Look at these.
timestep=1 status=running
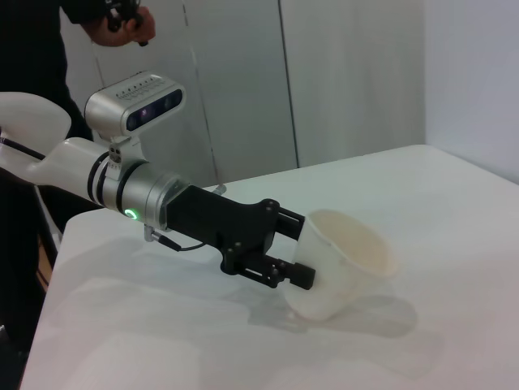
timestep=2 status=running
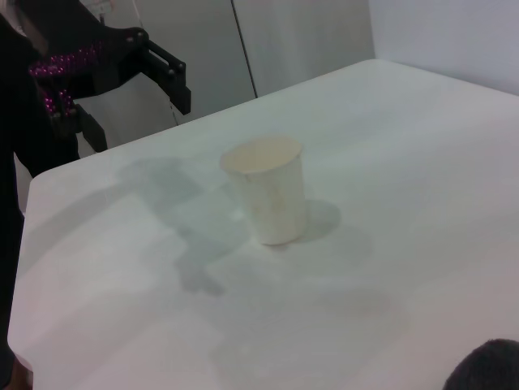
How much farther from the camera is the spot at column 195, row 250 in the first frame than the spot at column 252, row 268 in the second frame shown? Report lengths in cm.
17.0 cm
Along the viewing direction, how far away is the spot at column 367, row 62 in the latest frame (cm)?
~84.0 cm
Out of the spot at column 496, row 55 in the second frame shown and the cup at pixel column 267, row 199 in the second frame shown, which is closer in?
The cup at pixel column 267, row 199 in the second frame shown
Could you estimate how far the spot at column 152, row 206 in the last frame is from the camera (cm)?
~56.1 cm
